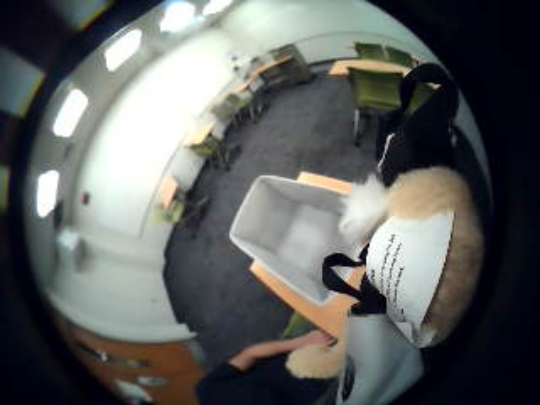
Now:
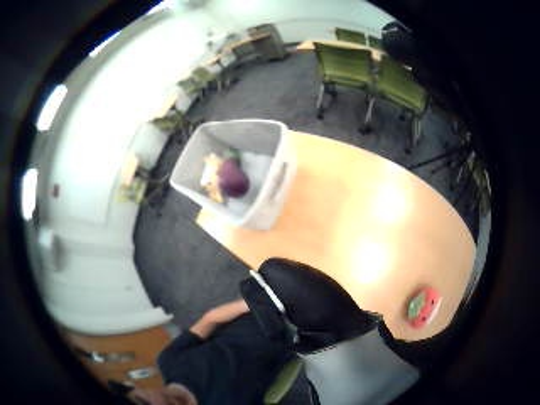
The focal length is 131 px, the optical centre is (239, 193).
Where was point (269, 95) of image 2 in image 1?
[303, 120]
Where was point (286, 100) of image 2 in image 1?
[319, 126]
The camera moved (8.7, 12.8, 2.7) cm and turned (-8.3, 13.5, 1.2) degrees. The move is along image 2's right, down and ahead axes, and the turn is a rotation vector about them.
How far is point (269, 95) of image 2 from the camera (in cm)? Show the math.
Same point in image 1: (303, 120)
Lens distortion: too large to triangulate
Estimated depth ≈ 165.5 cm
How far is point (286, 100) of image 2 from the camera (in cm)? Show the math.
Same point in image 1: (319, 126)
Lens distortion: too large to triangulate
Estimated depth ≈ 148.4 cm
